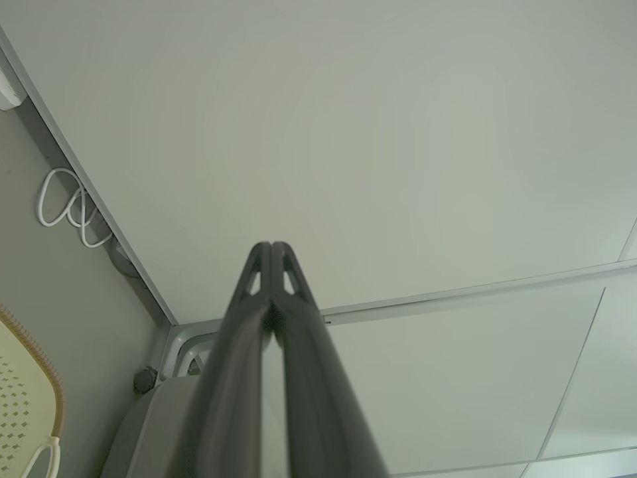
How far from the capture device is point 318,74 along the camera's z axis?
55.2 cm

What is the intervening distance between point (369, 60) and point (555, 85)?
342 millimetres

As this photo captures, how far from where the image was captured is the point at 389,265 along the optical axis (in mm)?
825

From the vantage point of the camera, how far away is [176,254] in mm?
749

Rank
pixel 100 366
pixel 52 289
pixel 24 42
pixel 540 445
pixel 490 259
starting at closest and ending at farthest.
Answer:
pixel 24 42 < pixel 52 289 < pixel 100 366 < pixel 490 259 < pixel 540 445

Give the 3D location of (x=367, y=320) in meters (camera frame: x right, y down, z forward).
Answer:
(0.133, 0.230, 0.945)

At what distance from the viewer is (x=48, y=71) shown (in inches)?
19.33

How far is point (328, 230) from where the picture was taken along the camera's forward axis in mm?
748

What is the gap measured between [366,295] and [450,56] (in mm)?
568

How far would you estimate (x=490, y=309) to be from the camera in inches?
37.13

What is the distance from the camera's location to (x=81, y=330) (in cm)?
62.8

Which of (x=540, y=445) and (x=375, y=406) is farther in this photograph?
(x=540, y=445)

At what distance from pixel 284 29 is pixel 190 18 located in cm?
15.1

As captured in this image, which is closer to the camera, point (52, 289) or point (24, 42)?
point (24, 42)

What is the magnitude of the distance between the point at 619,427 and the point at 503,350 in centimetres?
87.0

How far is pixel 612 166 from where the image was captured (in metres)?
0.715

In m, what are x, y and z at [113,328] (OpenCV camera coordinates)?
(-0.489, 0.217, 0.728)

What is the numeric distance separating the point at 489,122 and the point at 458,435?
50.27 inches

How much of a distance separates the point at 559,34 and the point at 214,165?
641 millimetres

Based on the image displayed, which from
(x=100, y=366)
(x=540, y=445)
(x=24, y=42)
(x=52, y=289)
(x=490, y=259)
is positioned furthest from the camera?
(x=540, y=445)

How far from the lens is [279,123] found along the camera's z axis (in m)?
0.594

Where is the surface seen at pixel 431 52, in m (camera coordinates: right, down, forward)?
(0.188, -0.312, 0.553)

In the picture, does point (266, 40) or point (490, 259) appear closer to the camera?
point (266, 40)
